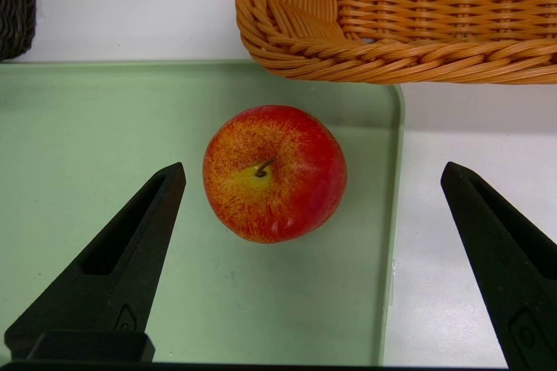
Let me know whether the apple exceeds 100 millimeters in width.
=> No
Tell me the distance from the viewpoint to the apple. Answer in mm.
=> 168
